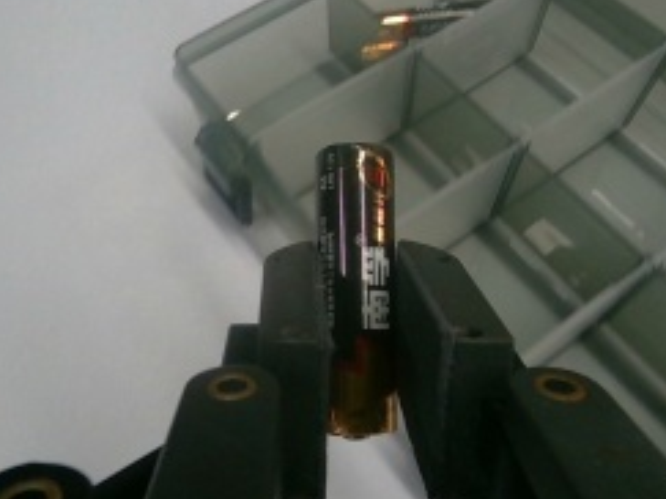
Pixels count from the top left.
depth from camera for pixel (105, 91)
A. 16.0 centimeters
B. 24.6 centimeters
B

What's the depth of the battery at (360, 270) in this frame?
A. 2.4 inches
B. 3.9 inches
B

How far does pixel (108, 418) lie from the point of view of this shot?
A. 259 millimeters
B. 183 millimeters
B

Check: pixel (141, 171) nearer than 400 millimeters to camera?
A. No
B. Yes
B

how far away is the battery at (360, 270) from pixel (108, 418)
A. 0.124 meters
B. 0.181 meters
A

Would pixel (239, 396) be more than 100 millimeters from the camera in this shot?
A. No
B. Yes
A

